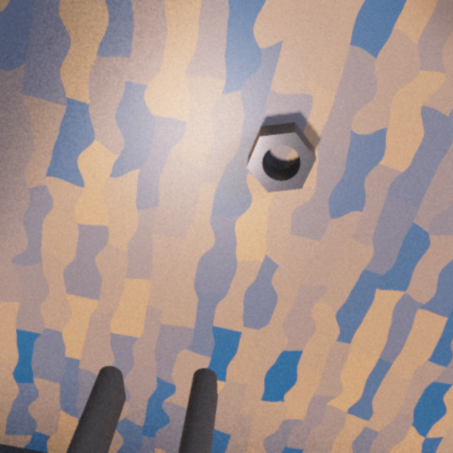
By how much, and which way, is the nut near 285,175 off to the side of the gripper?
1.2 inches right
If I'm looking through this camera, how far away is the nut near 285,175?
12.2 inches
How far does the TCP still need to travel forward to reach the level of the spot at pixel 386,361?
7.8 inches
The spot at pixel 293,159, the spot at pixel 28,379: which is nearer to the fingertips?
the spot at pixel 293,159
